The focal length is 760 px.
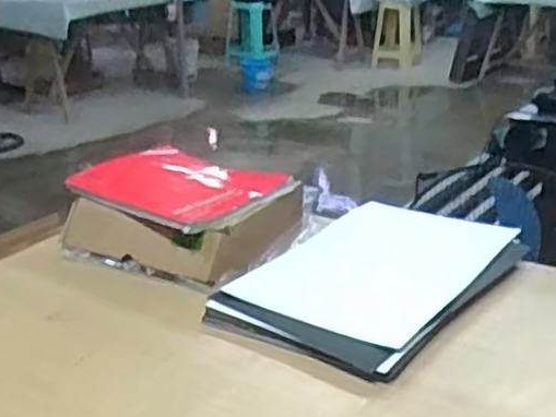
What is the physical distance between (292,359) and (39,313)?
344 millimetres

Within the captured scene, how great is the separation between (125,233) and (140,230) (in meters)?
0.029

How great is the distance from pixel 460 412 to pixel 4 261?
2.480 feet

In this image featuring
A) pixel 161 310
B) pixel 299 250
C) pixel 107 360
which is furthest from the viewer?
pixel 299 250

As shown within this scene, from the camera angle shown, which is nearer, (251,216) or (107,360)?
(107,360)

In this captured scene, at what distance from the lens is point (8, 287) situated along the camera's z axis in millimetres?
1099

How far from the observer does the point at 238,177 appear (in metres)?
1.370

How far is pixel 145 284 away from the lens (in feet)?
3.578

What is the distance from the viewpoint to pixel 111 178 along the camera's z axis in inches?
50.57

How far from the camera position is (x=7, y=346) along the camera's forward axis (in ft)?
2.927

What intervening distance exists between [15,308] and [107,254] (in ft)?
0.565

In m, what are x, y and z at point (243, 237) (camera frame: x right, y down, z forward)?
(-0.050, 0.042, 1.105)

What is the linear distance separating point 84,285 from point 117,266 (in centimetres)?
6.6

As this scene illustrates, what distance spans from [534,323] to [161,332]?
46.5cm

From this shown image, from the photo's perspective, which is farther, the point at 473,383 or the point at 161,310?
the point at 161,310

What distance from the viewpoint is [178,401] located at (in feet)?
2.634

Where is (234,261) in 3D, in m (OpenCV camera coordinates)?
(-0.062, 0.075, 1.086)

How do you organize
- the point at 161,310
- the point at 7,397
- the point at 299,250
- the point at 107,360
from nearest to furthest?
the point at 7,397 → the point at 107,360 → the point at 161,310 → the point at 299,250

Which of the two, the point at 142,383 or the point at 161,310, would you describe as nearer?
the point at 142,383

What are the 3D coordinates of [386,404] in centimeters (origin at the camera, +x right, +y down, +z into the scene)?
(11.1, 20.2, 78.1)

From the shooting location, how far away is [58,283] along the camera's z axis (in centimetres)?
110.1

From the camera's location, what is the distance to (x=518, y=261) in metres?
1.074

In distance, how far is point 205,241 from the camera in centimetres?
107.3
